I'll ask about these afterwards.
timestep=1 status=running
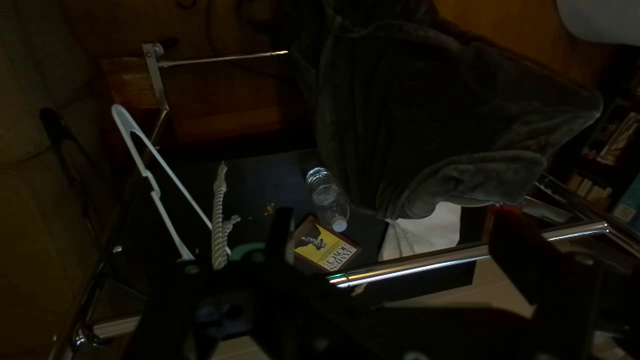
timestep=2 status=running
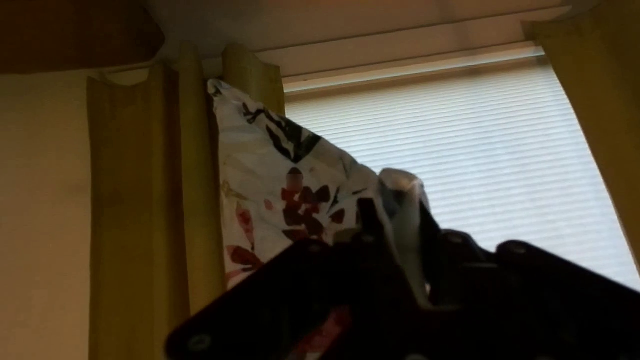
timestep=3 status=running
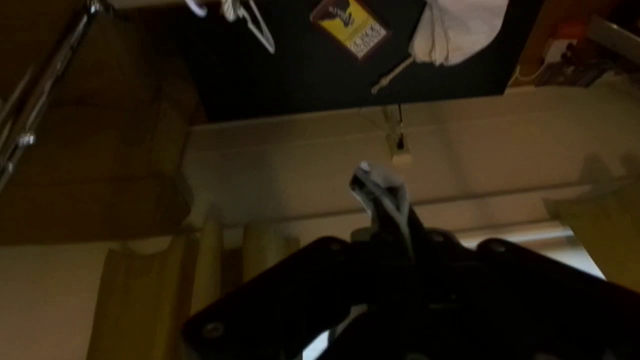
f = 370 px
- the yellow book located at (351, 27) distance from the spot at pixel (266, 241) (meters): 0.617
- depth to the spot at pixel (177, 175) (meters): 1.126
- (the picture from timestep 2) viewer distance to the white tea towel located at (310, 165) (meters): 0.256
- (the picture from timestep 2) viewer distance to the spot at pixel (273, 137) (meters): 0.267
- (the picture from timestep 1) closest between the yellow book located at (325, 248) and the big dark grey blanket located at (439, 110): big dark grey blanket
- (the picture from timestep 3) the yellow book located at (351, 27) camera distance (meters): 0.897
